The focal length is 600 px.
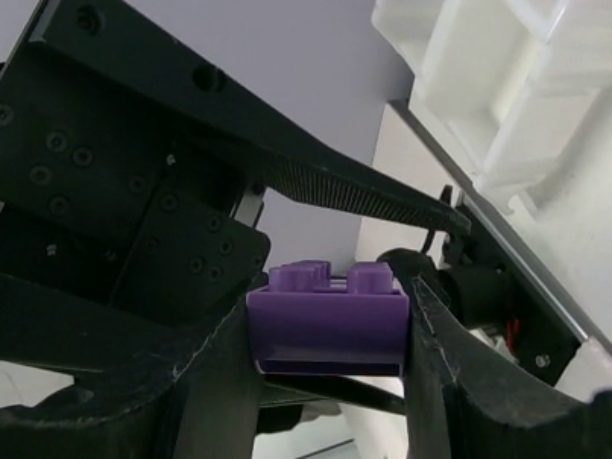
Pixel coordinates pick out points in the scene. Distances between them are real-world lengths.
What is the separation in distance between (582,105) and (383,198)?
1.102 ft

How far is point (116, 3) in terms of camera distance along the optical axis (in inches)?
6.18

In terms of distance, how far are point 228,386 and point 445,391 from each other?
0.134ft

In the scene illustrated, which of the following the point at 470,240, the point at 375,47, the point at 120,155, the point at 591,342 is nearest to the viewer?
the point at 120,155

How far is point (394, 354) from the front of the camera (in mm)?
118

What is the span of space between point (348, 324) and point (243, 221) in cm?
10.4

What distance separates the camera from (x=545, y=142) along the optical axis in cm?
44.5

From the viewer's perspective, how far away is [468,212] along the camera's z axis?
604mm

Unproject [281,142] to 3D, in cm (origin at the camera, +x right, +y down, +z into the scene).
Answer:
(-0.6, -2.4, 16.3)

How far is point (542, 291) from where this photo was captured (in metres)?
0.51

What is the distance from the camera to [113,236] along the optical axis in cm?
17.8

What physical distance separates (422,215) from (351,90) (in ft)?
1.93

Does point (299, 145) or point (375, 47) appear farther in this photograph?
point (375, 47)

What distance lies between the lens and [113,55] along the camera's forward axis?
0.16 meters

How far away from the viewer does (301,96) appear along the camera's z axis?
71.1cm

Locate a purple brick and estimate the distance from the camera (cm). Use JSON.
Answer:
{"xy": [327, 329], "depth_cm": 11.7}

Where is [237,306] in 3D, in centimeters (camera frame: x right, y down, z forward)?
(-1.3, 1.5, 12.0)

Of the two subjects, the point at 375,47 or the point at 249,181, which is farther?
the point at 375,47
